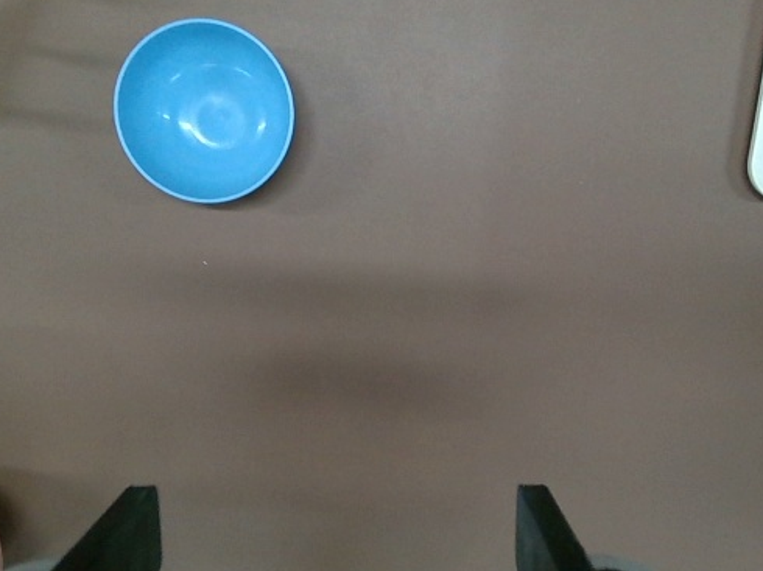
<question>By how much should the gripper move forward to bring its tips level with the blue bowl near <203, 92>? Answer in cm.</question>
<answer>33.7</answer>
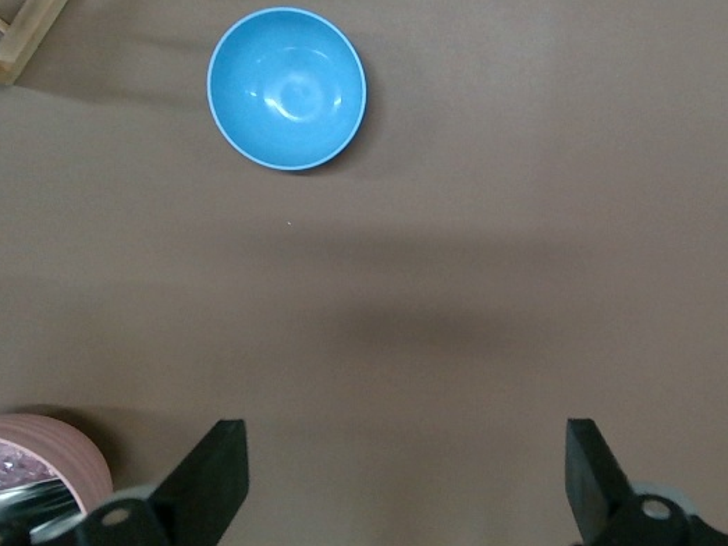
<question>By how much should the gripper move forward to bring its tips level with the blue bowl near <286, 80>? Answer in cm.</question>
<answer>34.4</answer>
